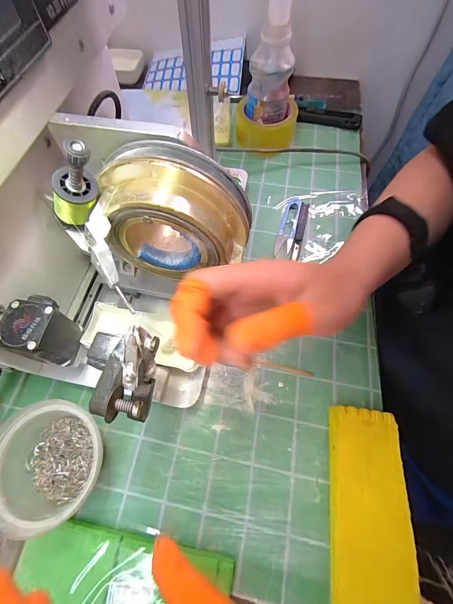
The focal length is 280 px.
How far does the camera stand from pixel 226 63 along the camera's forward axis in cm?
51.4

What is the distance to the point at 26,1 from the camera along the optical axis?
0.165 meters

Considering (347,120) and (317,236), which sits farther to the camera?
(347,120)

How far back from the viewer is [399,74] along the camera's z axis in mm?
566

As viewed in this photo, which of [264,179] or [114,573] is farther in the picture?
[264,179]

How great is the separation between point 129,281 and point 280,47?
35.8cm

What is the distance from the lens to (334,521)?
0.815 feet

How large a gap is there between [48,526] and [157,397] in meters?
0.124

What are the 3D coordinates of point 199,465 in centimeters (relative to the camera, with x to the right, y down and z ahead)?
(-2.8, 16.1, 28.1)

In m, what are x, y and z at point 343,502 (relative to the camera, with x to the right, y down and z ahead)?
(0.100, 0.173, 0.251)

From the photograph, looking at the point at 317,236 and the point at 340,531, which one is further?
the point at 317,236

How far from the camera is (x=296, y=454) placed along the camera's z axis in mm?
286

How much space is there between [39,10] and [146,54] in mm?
487

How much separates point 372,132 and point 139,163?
0.694 meters

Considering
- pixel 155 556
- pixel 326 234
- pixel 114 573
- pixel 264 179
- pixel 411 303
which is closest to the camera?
pixel 155 556

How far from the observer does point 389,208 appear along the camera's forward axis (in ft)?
0.900

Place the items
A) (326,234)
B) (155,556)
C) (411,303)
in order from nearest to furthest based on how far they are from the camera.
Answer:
(155,556) → (411,303) → (326,234)

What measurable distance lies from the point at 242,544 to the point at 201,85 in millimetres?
451

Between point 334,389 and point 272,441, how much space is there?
0.291ft

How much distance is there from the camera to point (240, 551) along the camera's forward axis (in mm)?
253

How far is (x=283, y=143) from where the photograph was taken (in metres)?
0.448

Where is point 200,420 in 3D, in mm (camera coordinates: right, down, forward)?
(-28, 124, 297)

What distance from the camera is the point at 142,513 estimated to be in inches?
10.36
